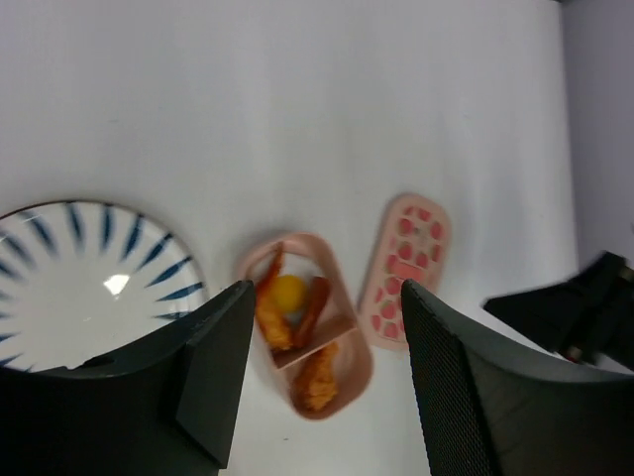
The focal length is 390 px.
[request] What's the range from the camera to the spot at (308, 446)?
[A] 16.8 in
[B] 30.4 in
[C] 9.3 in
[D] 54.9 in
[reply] A
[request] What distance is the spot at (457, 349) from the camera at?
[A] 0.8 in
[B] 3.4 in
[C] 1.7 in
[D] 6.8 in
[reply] B
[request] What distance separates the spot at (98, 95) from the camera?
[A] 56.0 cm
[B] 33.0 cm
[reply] B
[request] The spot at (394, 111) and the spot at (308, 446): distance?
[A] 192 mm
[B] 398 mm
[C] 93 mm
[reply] B
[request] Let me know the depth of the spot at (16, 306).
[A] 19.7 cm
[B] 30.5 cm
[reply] B
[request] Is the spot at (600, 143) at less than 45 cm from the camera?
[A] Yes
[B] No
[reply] B
